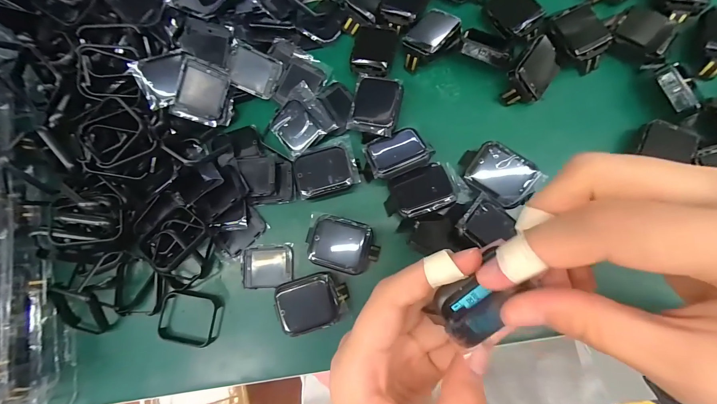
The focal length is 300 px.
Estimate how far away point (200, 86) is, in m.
0.231
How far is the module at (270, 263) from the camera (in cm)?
23.0
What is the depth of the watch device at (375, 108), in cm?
22.9
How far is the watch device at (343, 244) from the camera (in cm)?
21.9
